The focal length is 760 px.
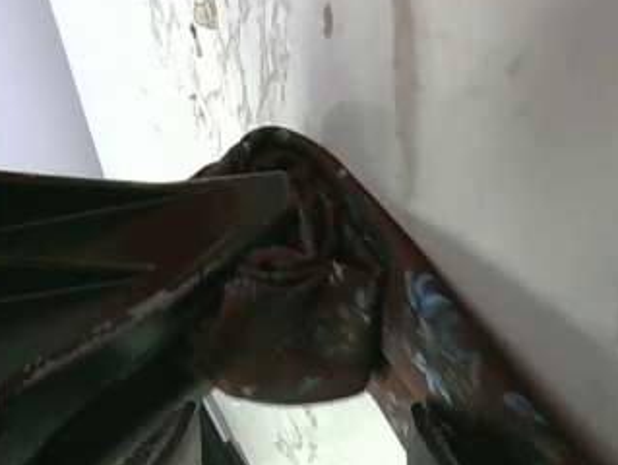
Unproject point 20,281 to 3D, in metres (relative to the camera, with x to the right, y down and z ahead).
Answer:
(-0.057, 0.010, 0.149)

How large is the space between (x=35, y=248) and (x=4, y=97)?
0.610m

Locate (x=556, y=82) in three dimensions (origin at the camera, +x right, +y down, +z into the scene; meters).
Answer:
(0.030, -0.018, 0.092)

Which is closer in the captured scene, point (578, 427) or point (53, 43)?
point (578, 427)

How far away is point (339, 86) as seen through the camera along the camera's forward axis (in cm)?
15.2

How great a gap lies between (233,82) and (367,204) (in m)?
0.083

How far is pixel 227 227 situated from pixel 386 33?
2.06 inches

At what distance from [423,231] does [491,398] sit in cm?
3.3

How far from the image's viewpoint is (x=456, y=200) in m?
0.122

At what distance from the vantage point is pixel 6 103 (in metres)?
0.717

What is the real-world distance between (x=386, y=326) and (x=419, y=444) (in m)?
0.033

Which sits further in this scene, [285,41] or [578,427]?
[285,41]

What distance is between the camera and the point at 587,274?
96mm

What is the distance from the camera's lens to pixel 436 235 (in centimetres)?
13.2

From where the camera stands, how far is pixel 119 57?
40.4 centimetres

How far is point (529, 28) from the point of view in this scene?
94 mm

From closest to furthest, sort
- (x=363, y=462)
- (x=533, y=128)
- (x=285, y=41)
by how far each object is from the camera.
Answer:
(x=533, y=128), (x=285, y=41), (x=363, y=462)

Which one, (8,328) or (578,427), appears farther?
(8,328)

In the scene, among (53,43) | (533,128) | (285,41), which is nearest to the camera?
(533,128)

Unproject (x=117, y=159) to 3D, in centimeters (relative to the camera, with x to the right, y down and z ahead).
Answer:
(-14.0, -5.2, 56.5)

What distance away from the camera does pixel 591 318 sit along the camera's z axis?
9.8cm

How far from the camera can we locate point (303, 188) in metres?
0.167
